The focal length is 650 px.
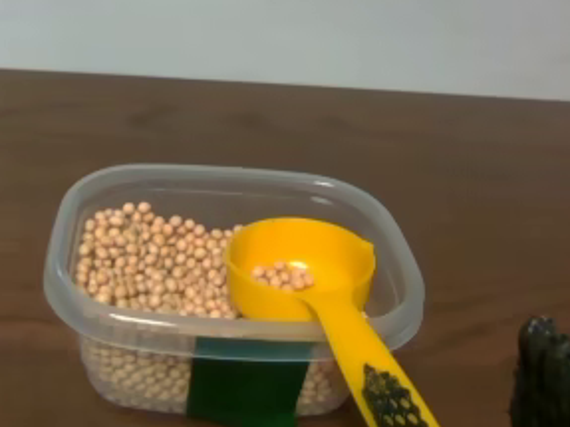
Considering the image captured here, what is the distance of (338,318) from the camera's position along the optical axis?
0.247 meters

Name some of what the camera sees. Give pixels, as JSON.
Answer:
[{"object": "tub", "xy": [229, 312]}]

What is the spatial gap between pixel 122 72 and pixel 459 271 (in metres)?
0.352

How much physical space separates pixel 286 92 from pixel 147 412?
0.388 m

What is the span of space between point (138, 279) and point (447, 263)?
21.7 centimetres

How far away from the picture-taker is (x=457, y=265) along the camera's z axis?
42.8 cm

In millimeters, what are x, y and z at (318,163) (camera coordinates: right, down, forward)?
(24, -39, 509)

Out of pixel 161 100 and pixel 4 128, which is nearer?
pixel 4 128

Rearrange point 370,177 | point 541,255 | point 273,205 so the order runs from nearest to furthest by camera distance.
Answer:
point 273,205, point 541,255, point 370,177

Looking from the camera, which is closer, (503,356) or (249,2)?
(503,356)

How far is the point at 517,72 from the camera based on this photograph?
2.196 ft

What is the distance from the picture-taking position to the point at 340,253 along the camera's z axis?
0.307 meters

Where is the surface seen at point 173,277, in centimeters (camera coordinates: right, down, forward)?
(-5.2, 2.9, 29.4)

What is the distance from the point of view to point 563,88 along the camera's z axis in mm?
689

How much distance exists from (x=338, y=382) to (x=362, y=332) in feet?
0.161

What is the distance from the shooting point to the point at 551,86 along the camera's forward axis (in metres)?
0.685

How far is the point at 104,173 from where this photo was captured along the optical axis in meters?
0.311

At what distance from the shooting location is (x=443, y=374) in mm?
348
